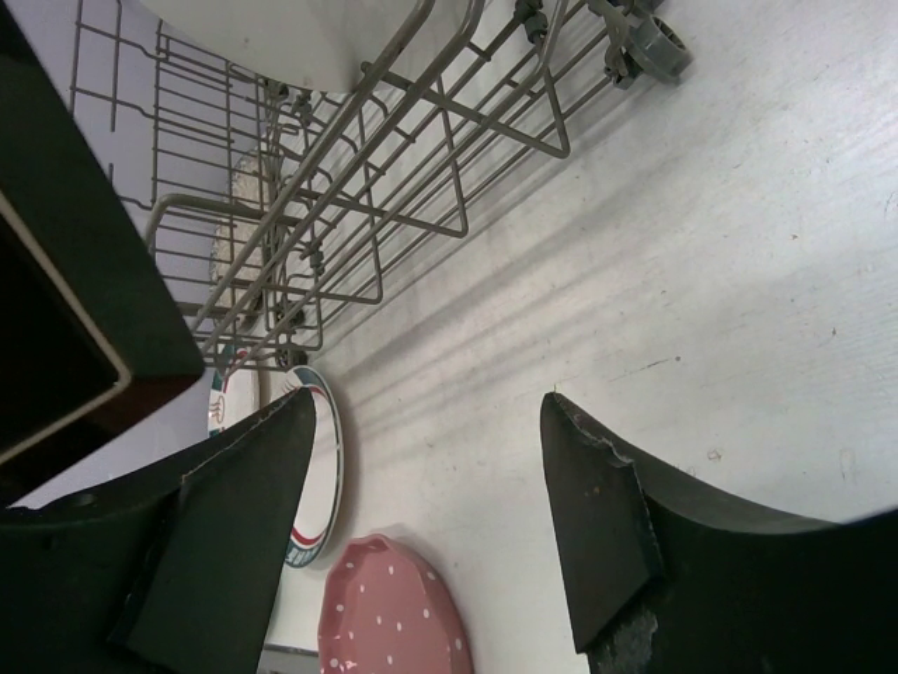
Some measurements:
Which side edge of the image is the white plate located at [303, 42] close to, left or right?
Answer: left
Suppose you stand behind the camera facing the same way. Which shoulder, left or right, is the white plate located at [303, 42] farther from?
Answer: right
